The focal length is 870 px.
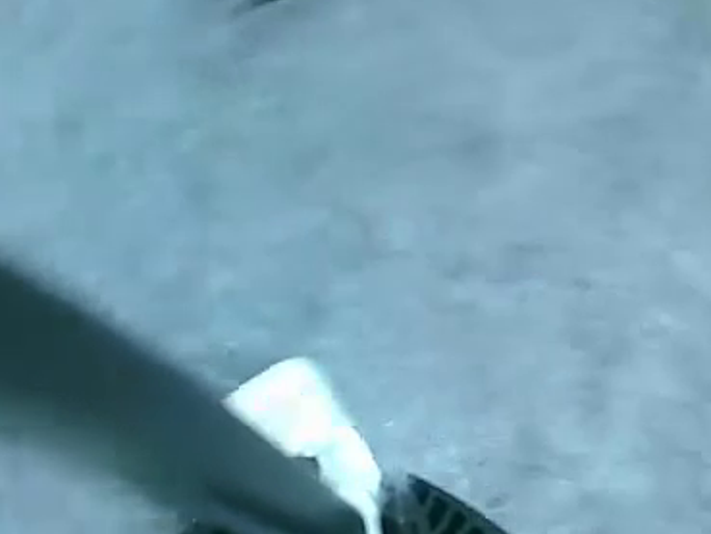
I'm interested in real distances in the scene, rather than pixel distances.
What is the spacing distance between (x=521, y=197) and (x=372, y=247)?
0.04m

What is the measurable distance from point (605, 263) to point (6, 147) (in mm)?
135

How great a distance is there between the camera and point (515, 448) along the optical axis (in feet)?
0.63

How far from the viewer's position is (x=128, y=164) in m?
0.20

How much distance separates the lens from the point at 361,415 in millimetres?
193

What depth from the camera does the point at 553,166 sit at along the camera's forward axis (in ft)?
0.65

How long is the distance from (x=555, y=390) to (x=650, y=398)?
22mm

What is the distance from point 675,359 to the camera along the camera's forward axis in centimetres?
19.2

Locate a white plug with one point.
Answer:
(301, 430)

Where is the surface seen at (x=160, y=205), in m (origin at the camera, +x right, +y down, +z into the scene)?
(-0.043, -0.013, 0.198)

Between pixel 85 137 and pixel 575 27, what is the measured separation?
0.11m

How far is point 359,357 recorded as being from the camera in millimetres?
194

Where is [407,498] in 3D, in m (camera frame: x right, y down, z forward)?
(0.007, 0.033, 0.123)

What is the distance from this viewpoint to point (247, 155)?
0.20 m

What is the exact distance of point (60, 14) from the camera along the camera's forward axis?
7.96 inches
